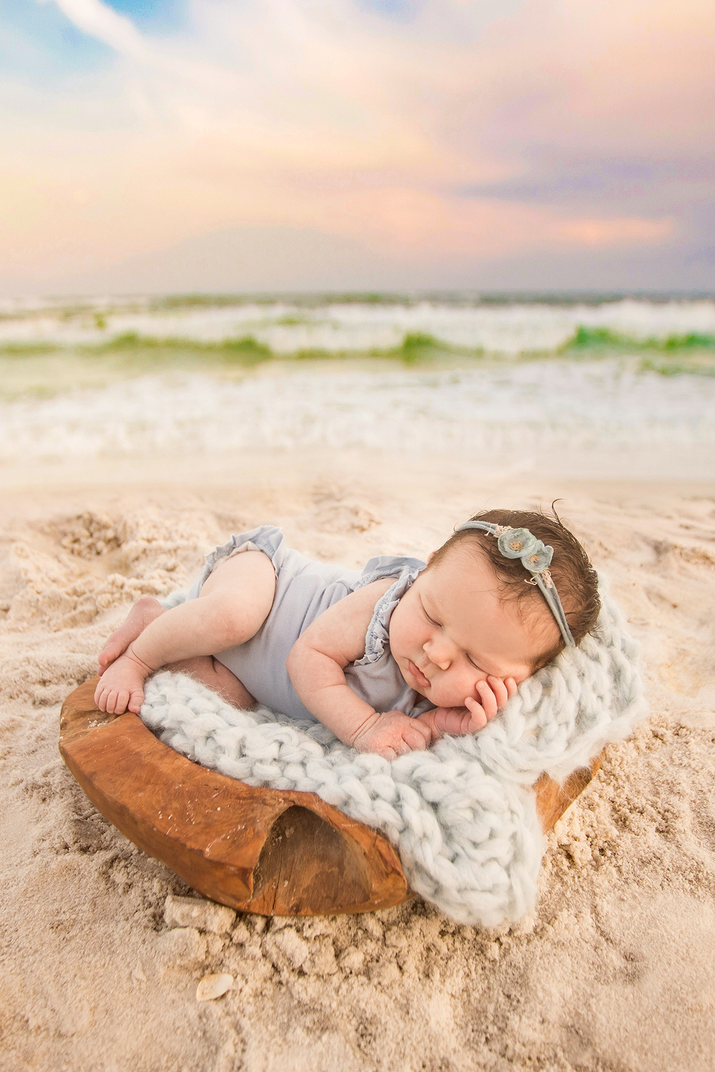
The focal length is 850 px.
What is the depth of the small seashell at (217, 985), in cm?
47.2
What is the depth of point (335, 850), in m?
0.49
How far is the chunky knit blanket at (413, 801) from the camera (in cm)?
53.0
